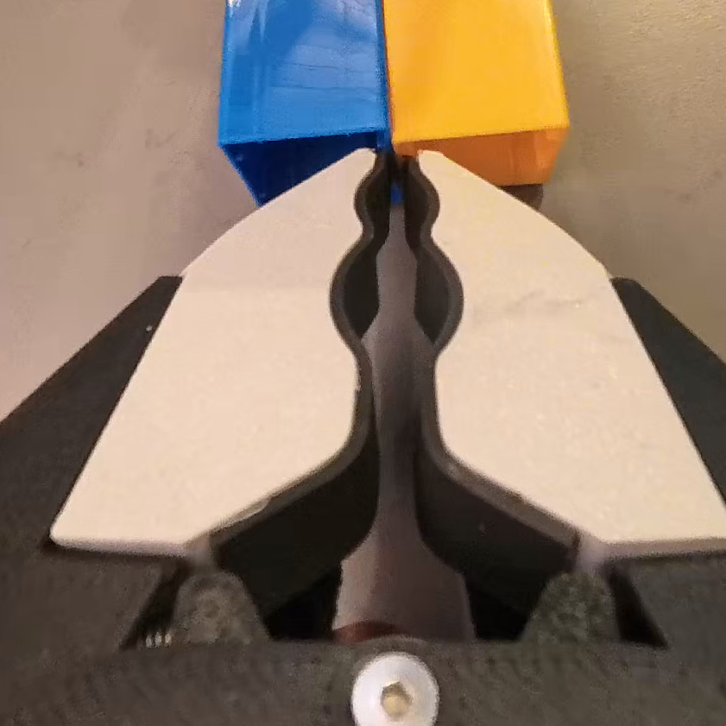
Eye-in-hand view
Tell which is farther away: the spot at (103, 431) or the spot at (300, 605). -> spot at (300, 605)
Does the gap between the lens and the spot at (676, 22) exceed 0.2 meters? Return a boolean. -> False
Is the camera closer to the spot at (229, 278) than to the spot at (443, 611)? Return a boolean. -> True
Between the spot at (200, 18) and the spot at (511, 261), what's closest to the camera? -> spot at (511, 261)
